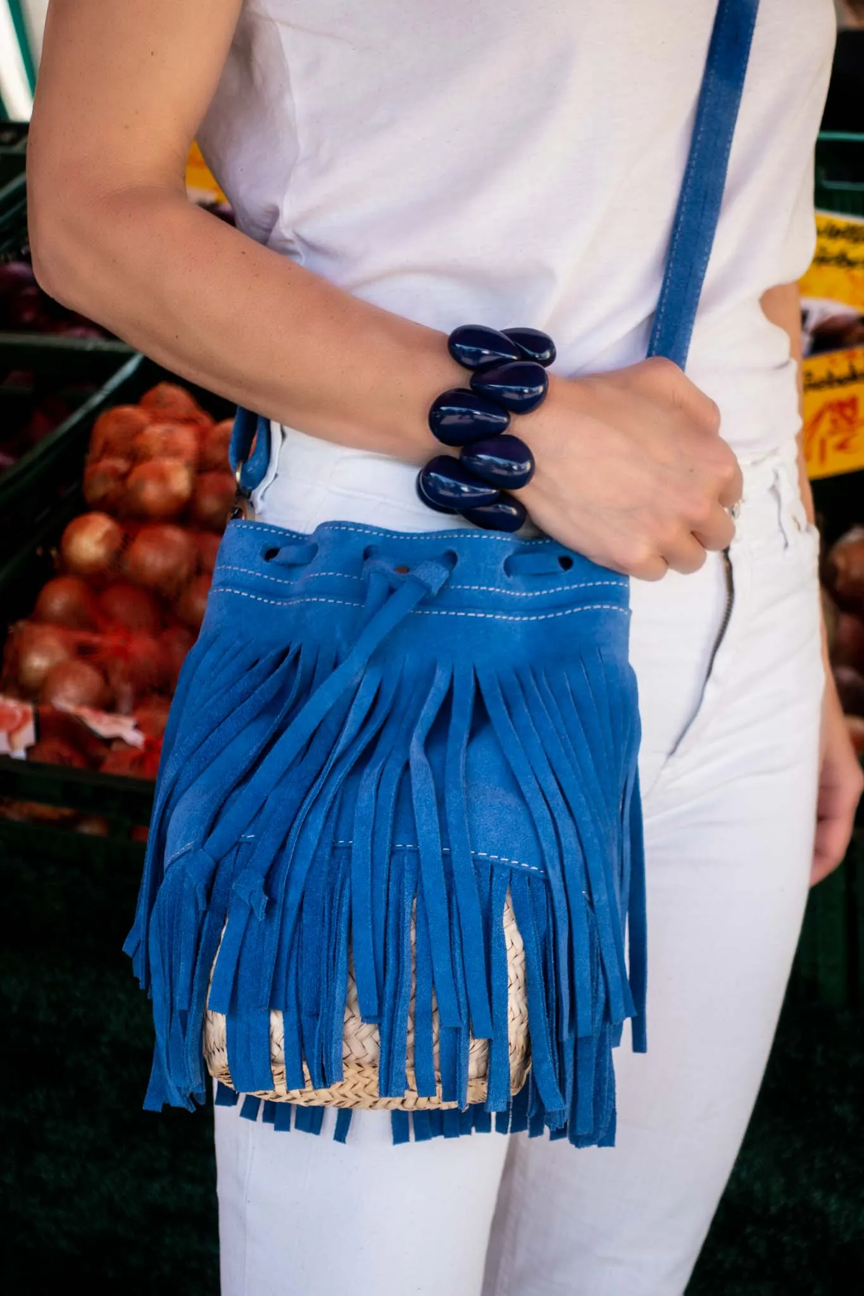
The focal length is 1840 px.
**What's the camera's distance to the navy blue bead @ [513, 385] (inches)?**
30.9 in

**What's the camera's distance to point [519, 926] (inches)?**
29.9 in

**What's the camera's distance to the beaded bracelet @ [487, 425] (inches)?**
31.1 in

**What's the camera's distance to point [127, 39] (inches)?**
30.2 in

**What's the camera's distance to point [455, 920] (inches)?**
29.6 in

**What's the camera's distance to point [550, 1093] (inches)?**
30.3 in

